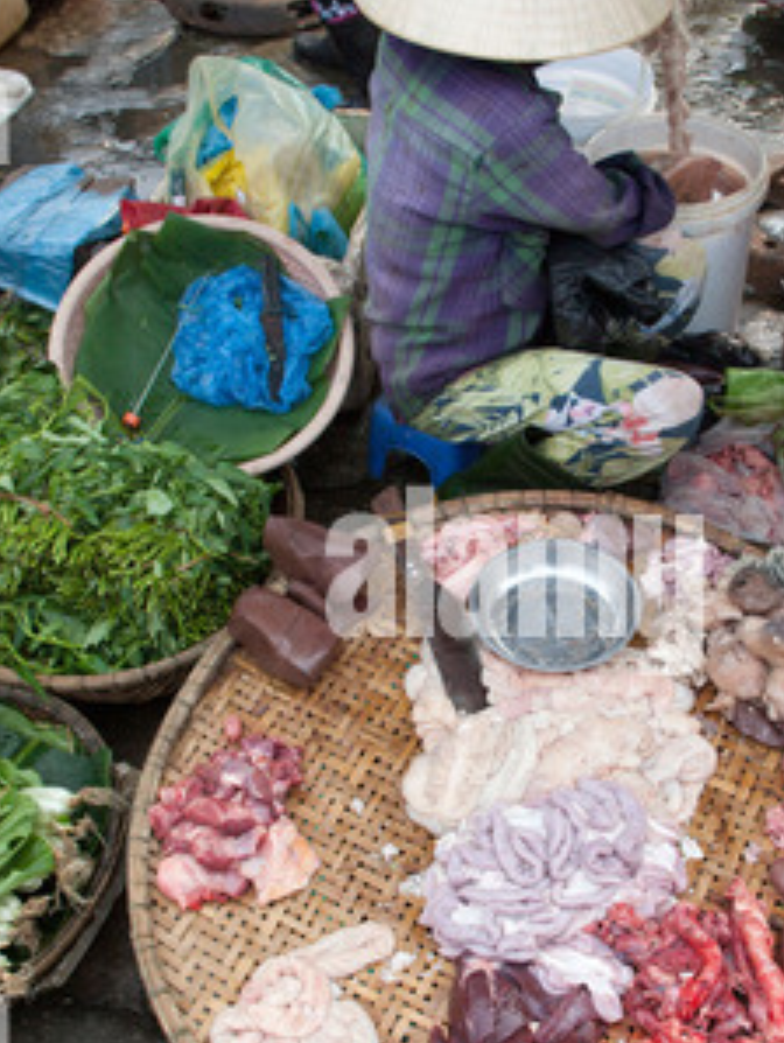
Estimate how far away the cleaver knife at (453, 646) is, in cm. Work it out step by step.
Edge pixels: (435, 585), (477, 712)
Physical size across the line of sight ~ 36.2 cm
Apparent size = sqrt((477 - 435)**2 + (712 - 585)**2) = 134 px
Focal length ~ 1160 px
Depth = focal length * physical size / apparent size = 1160 * 36.2 / 134 = 313.4 cm
